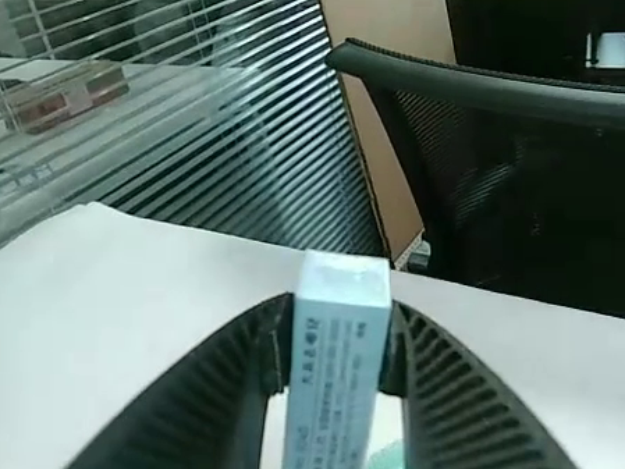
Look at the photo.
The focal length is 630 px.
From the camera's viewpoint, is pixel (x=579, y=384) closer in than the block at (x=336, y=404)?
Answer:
Nope.
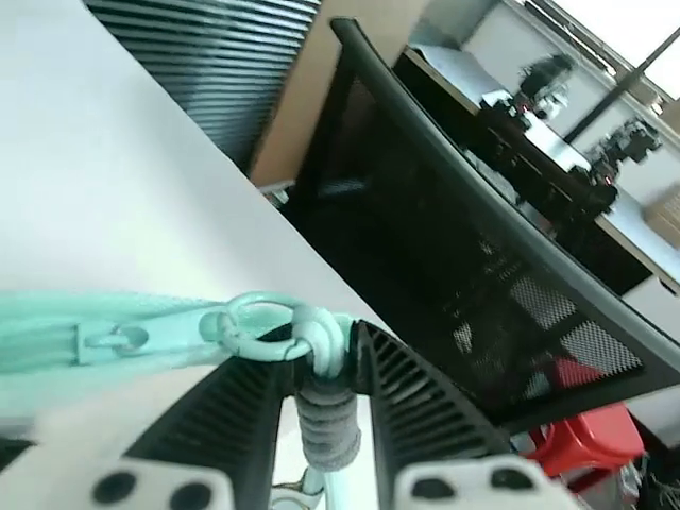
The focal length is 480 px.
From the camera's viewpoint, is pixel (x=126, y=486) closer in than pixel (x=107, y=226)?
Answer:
Yep.
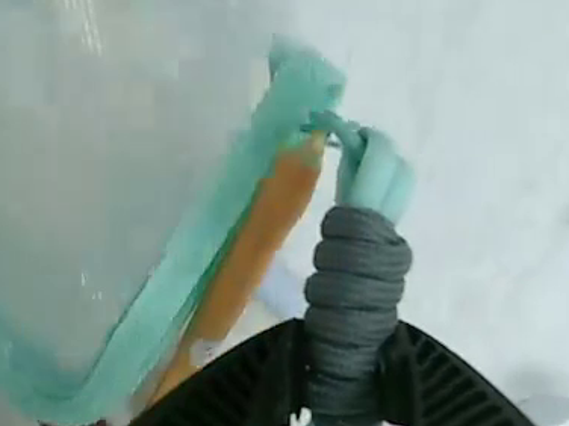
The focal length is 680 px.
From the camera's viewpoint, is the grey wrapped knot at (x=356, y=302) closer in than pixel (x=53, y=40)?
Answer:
Yep.
